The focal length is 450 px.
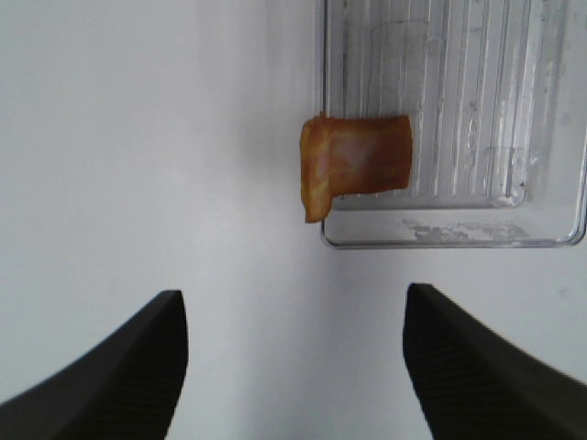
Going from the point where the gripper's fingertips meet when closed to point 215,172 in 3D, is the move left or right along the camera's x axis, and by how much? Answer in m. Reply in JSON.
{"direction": "left", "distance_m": 0.045}

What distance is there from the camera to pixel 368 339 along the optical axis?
0.29m

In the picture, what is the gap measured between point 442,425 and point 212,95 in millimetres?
207

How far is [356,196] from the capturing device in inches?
10.70

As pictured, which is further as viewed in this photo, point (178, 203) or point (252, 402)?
point (252, 402)

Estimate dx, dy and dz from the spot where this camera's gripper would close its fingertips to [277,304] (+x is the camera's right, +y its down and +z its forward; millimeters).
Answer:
(-9, 34, 165)

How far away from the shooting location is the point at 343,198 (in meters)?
0.27

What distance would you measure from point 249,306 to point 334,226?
0.07m

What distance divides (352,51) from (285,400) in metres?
0.22

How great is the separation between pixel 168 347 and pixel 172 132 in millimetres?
177

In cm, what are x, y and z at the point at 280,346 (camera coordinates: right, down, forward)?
(-0.8, 9.4, 29.1)

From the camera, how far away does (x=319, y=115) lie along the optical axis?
0.856ft

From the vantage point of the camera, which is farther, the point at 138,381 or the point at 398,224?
the point at 398,224

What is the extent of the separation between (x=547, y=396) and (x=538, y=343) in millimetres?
265

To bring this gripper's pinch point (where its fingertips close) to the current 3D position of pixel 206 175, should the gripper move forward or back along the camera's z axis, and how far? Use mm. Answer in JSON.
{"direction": "forward", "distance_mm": 146}

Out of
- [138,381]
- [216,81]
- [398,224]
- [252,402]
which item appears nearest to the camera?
[138,381]

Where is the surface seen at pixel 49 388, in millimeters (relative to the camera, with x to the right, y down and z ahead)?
(-40, 31, 74)

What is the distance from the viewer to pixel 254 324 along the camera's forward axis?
0.29m

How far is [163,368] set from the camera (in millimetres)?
101

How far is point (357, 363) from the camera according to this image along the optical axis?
0.970ft

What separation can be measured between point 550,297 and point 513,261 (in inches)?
1.40

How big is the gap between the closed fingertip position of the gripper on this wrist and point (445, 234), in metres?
0.14

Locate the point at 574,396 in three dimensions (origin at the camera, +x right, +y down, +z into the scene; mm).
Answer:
(43, 30, 69)

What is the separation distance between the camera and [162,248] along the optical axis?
0.28 meters

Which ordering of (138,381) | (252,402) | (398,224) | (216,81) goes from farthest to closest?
(252,402) → (398,224) → (216,81) → (138,381)

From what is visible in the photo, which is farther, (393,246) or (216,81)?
(393,246)

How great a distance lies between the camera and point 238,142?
263 millimetres
